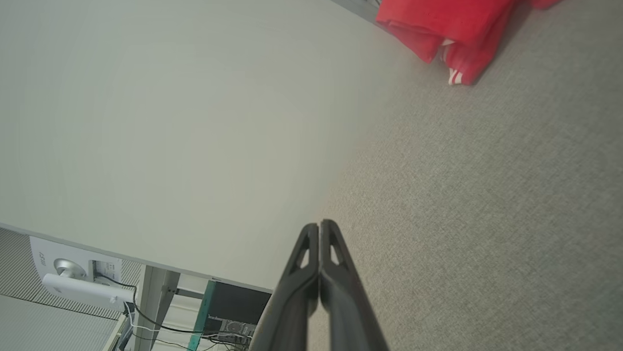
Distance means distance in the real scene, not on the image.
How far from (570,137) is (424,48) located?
166 millimetres

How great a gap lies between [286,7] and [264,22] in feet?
0.20

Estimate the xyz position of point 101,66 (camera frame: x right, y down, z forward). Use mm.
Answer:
(-504, -261, 703)

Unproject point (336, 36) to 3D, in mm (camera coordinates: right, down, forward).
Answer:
(58, -326, 700)

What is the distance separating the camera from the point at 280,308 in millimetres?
70

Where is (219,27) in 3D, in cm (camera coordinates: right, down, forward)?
(-21.3, -34.1, 69.0)

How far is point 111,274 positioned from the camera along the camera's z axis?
1.15 meters

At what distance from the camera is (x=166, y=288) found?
128.7 cm

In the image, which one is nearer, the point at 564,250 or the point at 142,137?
the point at 564,250

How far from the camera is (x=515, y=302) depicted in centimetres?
14.9

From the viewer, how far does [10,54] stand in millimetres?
661

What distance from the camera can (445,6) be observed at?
9.02 inches

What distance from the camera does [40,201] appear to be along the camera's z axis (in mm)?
857

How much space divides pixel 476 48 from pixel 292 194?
0.71 m

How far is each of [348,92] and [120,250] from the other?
3.009 ft

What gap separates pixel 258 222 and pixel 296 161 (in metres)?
0.26

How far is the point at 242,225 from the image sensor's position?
93.5 centimetres

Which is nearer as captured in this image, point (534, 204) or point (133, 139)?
point (534, 204)

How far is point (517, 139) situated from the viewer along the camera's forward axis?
181 millimetres

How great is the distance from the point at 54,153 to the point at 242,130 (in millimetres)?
530

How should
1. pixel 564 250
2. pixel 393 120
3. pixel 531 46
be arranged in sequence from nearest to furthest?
pixel 564 250
pixel 531 46
pixel 393 120

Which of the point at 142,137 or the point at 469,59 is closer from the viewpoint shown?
the point at 469,59

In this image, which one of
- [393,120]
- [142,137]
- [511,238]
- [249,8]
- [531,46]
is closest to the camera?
[511,238]
